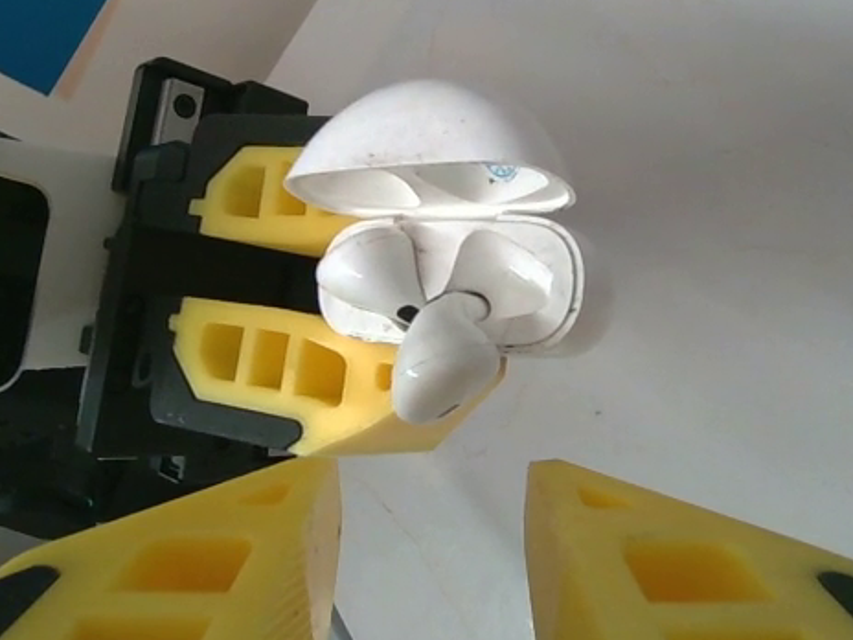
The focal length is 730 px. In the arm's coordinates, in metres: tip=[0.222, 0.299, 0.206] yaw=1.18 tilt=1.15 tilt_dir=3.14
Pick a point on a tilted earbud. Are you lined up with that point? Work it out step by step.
Tilted earbud: at (447, 361)
Going straight down, the gripper lands at: (843, 594)
Offset right in the picture ≈ 0.004 m
Offset up in the picture ≈ 0.017 m
Picture right, in the arm's axes = (cos(yaw), sin(yaw)) = (cos(1.18), sin(1.18)) = (0.381, 0.925)
Picture up, in the arm's axes = (-sin(yaw), cos(yaw)) = (-0.925, 0.381)
Move = offset right × picture right + offset up × picture up = 0.004 × (0.381, 0.925) + 0.017 × (-0.925, 0.381) = (-0.014, 0.010) m
New position = tip + move = (0.222, 0.299) + (-0.014, 0.010) = (0.208, 0.309) m
Length of the move = √((-0.014)² + 0.010²) = 0.017 m
Lined up (within 0.02 m)? 0.017 < 0.02, so yes
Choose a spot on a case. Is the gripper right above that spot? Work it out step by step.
Case: at (548, 289)
Going straight down, the gripper lands at: (843, 594)
Offset right in the picture ≈ 0.016 m, ignoring height (the point only appears left of the landing spot because of the viewpoint)
Offset up in the picture ≈ 0.027 m
Picture right, in the arm's axes = (cos(yaw), sin(yaw)) = (cos(1.18), sin(1.18)) = (0.381, 0.925)
Picture up, in the arm's axes = (-sin(yaw), cos(yaw)) = (-0.925, 0.381)
Move = offset right × picture right + offset up × picture up = 0.016 × (0.381, 0.925) + 0.027 × (-0.925, 0.381) = (-0.019, 0.025) m
New position = tip + move = (0.222, 0.299) + (-0.019, 0.025) = (0.203, 0.324) m
Length of the move = √((-0.019)² + 0.025²) = 0.031 m
Lined up (within 0.02 m)? 0.031 ≥ 0.02, so no
